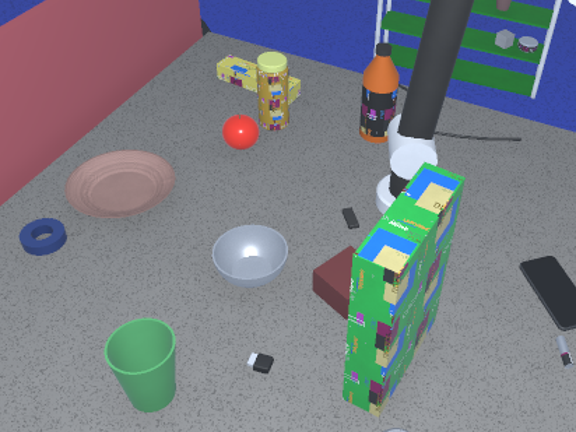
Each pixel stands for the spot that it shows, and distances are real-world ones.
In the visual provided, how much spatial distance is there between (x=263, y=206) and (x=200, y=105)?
33.1 centimetres

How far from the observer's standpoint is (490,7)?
2.707m

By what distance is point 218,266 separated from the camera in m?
1.064

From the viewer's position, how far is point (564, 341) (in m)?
0.984

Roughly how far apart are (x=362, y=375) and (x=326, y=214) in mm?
389

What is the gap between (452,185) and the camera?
0.820 m

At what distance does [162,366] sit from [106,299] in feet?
0.809

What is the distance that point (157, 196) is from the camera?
1.235 m

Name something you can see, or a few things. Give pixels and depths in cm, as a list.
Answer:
- plate (119, 183): 127.0 cm
- box (399, 285): 73.7 cm
- bowl (250, 255): 113.8 cm

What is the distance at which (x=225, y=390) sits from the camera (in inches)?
38.16

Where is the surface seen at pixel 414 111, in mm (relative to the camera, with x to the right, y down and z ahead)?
(198, -165, 1052)

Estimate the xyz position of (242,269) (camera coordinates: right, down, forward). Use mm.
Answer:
(-70, 84, 1120)

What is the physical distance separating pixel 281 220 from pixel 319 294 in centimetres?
18.2

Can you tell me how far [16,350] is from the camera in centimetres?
103.1

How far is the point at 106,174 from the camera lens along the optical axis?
4.221ft
